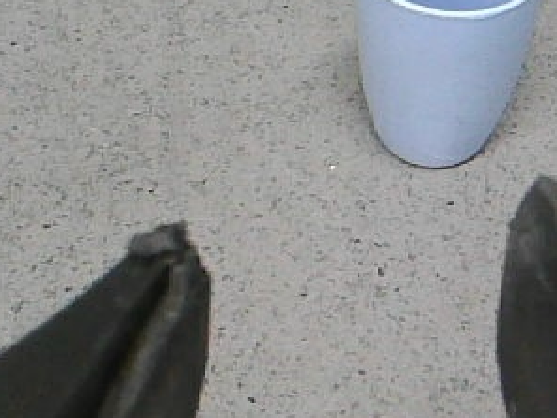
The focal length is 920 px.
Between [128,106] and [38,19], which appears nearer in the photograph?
[128,106]

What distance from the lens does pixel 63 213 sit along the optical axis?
41.4 centimetres

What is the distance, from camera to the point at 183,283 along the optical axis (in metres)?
0.11

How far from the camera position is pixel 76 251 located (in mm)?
402

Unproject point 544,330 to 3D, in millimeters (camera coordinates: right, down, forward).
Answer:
(31, 14, 106)

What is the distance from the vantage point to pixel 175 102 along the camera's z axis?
45.0 centimetres

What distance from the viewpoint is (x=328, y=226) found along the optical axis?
1.317 feet

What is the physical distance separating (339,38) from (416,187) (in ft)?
0.34

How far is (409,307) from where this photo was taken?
37.6 cm

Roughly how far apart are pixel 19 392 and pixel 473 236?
328 mm

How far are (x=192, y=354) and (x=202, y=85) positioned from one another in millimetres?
351

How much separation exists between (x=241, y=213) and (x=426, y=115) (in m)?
0.09

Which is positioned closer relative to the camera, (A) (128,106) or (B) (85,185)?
(B) (85,185)

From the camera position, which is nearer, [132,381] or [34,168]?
[132,381]

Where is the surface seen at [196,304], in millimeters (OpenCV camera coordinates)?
(-10, 11, 113)

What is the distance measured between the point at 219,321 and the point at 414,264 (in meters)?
0.08

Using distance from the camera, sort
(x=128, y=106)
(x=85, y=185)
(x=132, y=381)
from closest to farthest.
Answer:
(x=132, y=381) < (x=85, y=185) < (x=128, y=106)

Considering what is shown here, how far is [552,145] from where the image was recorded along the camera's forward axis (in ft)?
1.38

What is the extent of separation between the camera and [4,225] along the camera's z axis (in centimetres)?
41.2

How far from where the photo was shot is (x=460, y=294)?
0.38 meters

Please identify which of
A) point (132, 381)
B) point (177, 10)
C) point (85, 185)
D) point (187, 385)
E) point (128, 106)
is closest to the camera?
point (132, 381)

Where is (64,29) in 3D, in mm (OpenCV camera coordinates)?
(-111, -94, 486)
